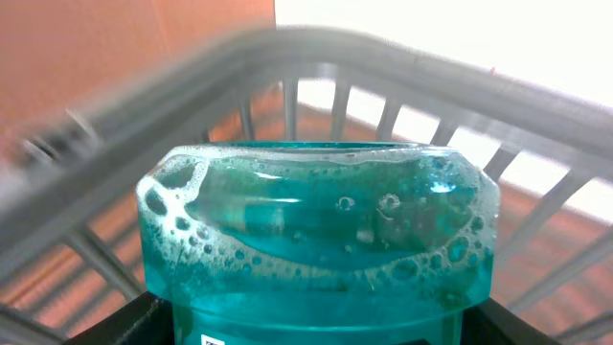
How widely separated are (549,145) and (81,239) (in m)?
0.242

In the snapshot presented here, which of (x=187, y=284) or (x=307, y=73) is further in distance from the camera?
(x=307, y=73)

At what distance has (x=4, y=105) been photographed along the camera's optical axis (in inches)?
10.67

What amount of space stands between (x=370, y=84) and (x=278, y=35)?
69 mm

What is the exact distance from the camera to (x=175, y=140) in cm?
16.9

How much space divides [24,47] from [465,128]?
1.173 feet

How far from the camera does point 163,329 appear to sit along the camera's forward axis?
0.243 ft

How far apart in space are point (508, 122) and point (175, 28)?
0.371 m

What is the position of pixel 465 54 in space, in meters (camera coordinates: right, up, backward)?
(0.206, 0.157, -0.408)

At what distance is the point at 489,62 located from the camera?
0.398 metres

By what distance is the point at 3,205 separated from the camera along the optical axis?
0.114 m

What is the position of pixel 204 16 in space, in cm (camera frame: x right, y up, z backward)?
(-13.8, 20.6, -40.8)

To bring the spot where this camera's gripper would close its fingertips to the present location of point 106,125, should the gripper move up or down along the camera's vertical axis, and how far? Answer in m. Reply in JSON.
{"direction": "up", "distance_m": 0.055}

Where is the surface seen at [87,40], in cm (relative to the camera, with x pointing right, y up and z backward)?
(-21.4, 12.8, -29.7)

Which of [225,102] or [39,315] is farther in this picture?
[225,102]

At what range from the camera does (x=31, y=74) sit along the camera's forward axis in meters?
0.275

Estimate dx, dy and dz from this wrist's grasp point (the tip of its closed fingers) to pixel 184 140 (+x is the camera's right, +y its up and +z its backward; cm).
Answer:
(-6.9, 5.2, -7.9)

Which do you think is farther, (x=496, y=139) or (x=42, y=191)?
(x=496, y=139)

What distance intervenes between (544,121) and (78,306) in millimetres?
256

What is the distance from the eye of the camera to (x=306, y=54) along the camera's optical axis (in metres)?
0.212

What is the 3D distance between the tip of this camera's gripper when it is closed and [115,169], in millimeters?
109

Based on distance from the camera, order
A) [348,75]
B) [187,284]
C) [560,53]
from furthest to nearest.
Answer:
[560,53], [348,75], [187,284]

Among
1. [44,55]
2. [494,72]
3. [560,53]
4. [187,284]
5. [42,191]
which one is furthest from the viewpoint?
[560,53]

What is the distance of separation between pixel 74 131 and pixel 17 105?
0.744 ft

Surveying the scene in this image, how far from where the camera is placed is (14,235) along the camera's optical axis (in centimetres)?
11.8

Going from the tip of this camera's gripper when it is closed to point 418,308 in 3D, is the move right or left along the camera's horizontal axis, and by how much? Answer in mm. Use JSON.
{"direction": "right", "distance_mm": 24}

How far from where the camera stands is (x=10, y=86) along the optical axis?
26.8cm
